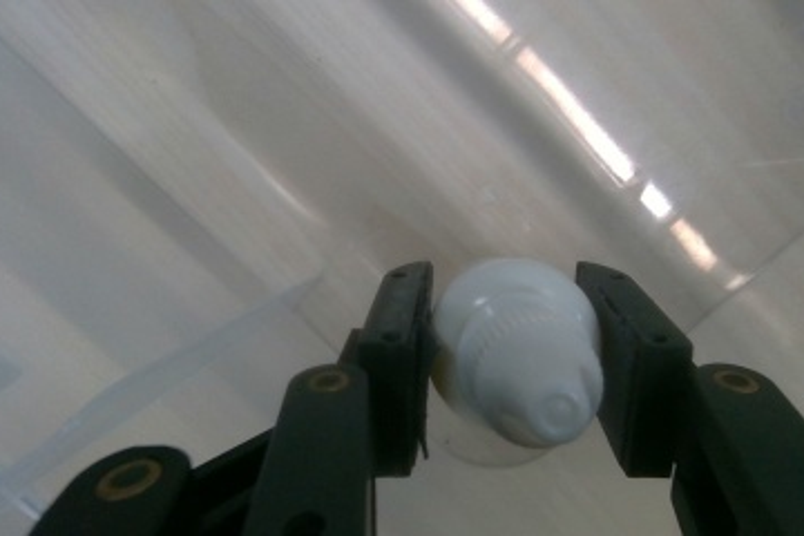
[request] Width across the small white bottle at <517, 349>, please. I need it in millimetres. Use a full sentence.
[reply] The physical width of the small white bottle at <517, 349> comes out to 27 mm.
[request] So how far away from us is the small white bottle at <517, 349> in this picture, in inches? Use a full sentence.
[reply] The camera sees the small white bottle at <517, 349> at a depth of 2.8 in.
